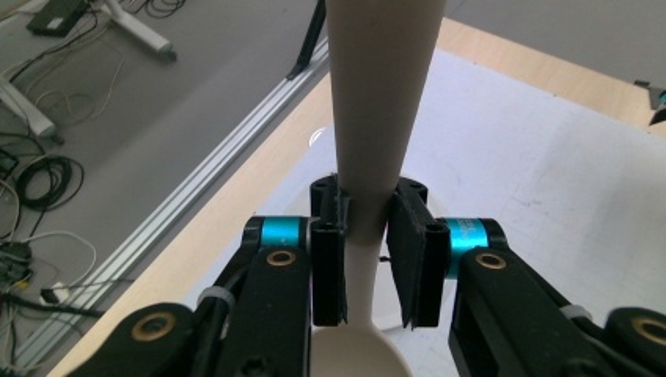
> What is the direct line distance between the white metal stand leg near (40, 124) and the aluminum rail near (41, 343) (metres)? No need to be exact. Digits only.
0.79
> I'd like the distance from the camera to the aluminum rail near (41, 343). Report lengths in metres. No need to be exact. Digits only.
1.01
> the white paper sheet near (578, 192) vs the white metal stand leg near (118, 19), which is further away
white metal stand leg
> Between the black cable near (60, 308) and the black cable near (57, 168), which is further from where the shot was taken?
black cable near (57, 168)
